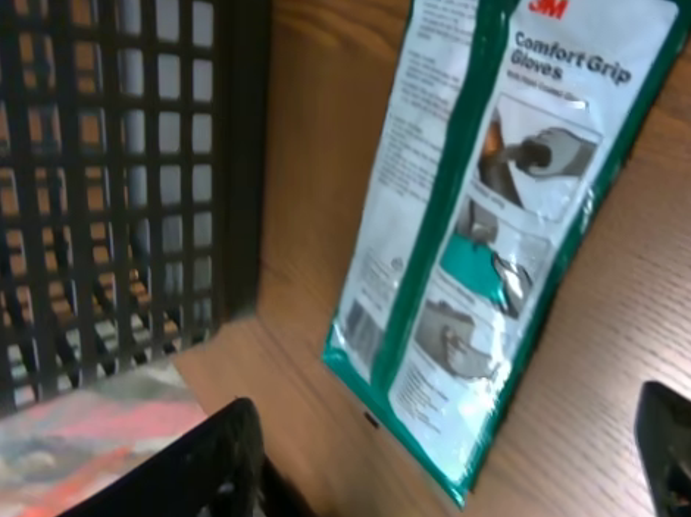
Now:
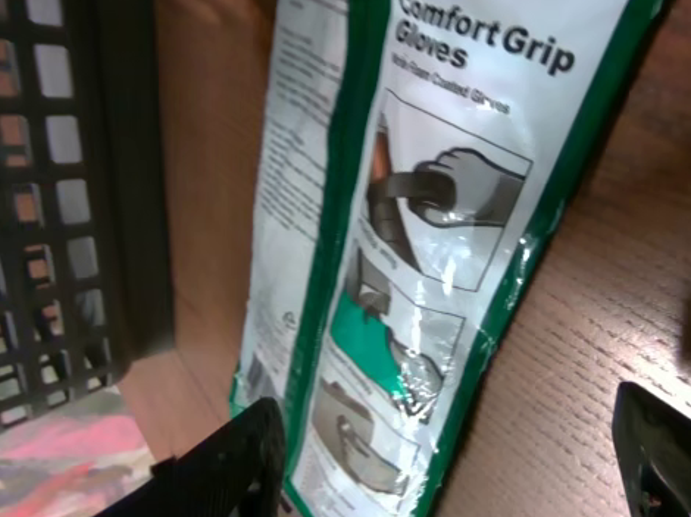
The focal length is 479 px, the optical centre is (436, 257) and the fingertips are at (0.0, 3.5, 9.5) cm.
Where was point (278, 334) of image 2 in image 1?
[385, 276]
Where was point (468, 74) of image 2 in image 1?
[563, 83]
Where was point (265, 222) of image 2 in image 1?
[380, 192]
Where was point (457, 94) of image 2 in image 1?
[555, 95]
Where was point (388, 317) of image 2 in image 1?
[495, 244]
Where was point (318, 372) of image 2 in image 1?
[424, 299]
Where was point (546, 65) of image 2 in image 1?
[613, 78]
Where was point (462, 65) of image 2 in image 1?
[559, 77]
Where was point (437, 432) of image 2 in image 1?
[523, 326]
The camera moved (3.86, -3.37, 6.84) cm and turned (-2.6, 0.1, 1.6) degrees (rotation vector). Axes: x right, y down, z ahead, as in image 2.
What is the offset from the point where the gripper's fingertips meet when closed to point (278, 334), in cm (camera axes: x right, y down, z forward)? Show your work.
In image 1: (385, 276)
Lens distortion: small
Without the rotation = (385, 276) rotated by (2.6, -0.1, -1.6) degrees = (384, 256)
Shift in x = 384 - 278 = 106 px
Pixels from centre = 384 - 436 = -52 px
Depth = (focal length × move right - pixels from centre × move ahead) / shift = (479 × 3.86 - (-52) × 6.84) / 106 = (1848.94 - (-355.68)) / 106 = 2204.62 / 106 = 20.8 cm
Right of the camera = (x - centre x) × depth / focal length = (278 - 436) × 20.8 / 479 = -6.9 cm
Down from the camera = (y - centre y) × depth / focal length = (334 - 257) × 20.8 / 479 = 3.3 cm
Offset = (right, down, depth) - fingertips = (-6.9, 3.3, 20.8) - (0.0, 3.5, 9.5) = (-6.9, -0.2, 11.3) cm
Between the fingers? no
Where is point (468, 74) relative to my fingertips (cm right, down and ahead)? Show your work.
In image 1: (563, 83)
Lens distortion: small
Without the rotation = (563, 83) rotated by (2.6, -0.1, -1.6) degrees = (559, 54)
Shift in x = 559 - 468 = 91 px
Pixels from centre = 559 - 436 = 123 px
Depth = (focal length × move right - pixels from centre × move ahead) / shift = (479 × 3.86 - 123 × 6.84) / 91 = (1848.94 - 841.32) / 91 = 1007.62 / 91 = 11.1 cm
Right of the camera = (x - centre x) × depth / focal length = (468 - 436) × 11.1 / 479 = 0.7 cm
Down from the camera = (y - centre y) × depth / focal length = (74 - 257) × 11.1 / 479 = -4.2 cm
Offset = (right, down, depth) - fingertips = (0.7, -4.2, 11.1) - (0.0, 3.5, 9.5) = (0.7, -7.7, 1.6) cm
Between the fingers? no
